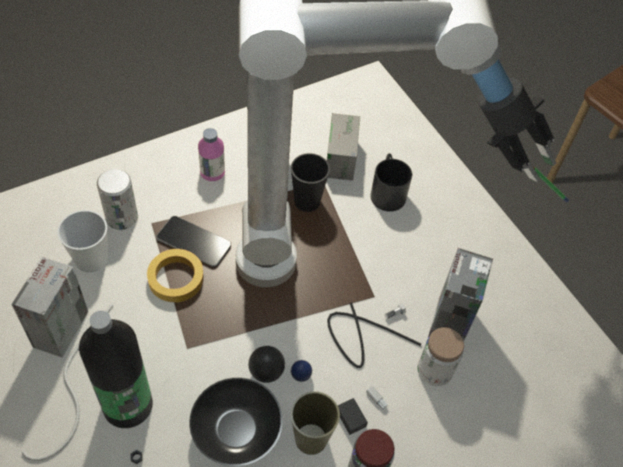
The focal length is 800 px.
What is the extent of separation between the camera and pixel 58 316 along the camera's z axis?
1.379 meters

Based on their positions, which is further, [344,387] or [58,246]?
[58,246]

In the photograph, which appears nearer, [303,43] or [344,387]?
[303,43]

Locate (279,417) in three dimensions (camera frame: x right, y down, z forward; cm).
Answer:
(-5.6, 31.8, 137.1)

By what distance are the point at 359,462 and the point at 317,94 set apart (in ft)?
3.042

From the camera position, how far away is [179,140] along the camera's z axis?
1.765 meters

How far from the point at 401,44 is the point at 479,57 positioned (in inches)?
5.14

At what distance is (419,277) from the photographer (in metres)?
1.595

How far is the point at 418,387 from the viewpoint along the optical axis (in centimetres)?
145.7

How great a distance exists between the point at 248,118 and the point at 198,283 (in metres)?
0.416

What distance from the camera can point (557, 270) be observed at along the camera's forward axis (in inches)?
108.85

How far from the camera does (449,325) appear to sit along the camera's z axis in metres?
1.460

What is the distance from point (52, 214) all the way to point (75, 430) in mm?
474

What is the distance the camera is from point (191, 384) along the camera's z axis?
4.707 ft

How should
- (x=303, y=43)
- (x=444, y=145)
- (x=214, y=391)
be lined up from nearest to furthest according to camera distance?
(x=303, y=43)
(x=214, y=391)
(x=444, y=145)

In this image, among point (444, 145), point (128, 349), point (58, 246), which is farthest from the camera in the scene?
point (444, 145)

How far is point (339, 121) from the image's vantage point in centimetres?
171.7

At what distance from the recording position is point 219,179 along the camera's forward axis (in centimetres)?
170.8

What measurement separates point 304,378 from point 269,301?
18.6 centimetres

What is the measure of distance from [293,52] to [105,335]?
19.23 inches

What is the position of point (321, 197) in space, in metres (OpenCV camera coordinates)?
(0.020, -0.075, 1.646)

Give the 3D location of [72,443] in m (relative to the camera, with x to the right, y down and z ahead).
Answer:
(-0.410, 0.359, 1.360)

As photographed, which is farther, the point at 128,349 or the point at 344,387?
the point at 344,387
